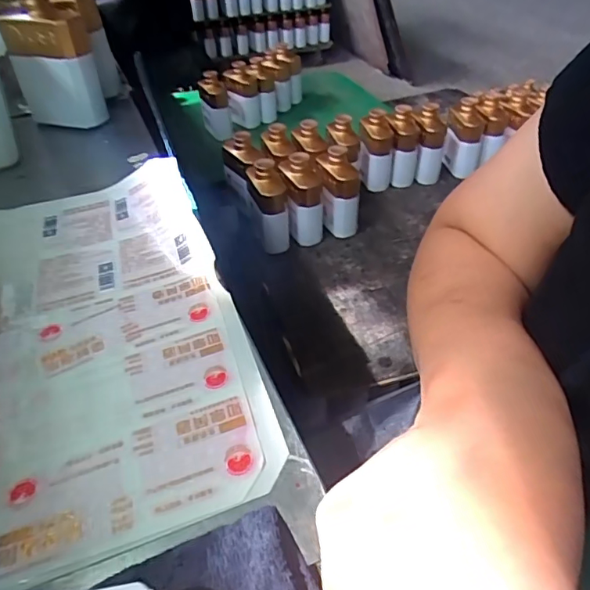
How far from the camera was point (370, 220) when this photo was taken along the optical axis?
1064 millimetres

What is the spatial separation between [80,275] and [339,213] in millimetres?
645

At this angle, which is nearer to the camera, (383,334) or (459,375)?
(459,375)

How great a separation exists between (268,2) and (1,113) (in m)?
2.304

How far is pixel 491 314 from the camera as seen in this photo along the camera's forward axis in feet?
0.764

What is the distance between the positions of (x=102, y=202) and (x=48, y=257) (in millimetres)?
92

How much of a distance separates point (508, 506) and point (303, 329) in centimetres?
74.7

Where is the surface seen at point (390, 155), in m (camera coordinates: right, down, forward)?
(0.214, -0.311, 1.106)

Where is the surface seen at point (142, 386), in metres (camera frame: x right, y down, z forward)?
(-0.110, 0.065, 0.375)

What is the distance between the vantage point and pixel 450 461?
161 mm

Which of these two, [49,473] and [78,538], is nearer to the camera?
[78,538]

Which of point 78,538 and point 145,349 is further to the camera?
point 145,349

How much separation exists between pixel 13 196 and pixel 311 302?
1.680ft

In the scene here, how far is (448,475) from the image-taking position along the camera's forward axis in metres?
0.157

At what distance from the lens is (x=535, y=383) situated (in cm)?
18.0

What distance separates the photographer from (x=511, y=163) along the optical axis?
279 mm

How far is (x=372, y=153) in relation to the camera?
1.079 meters

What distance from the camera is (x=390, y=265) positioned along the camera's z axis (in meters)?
0.960

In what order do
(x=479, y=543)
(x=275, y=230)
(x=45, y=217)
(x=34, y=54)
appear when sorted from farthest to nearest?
(x=275, y=230)
(x=34, y=54)
(x=45, y=217)
(x=479, y=543)

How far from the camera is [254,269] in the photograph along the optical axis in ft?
3.290

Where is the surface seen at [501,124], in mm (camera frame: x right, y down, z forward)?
(469, -389, 1121)

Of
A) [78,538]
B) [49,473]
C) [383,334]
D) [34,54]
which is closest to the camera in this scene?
[78,538]

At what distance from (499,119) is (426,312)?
1.026 m
